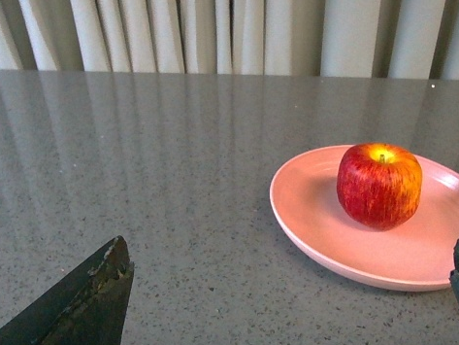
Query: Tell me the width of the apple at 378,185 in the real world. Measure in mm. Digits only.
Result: 66
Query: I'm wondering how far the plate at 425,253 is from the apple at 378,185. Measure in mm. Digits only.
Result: 71
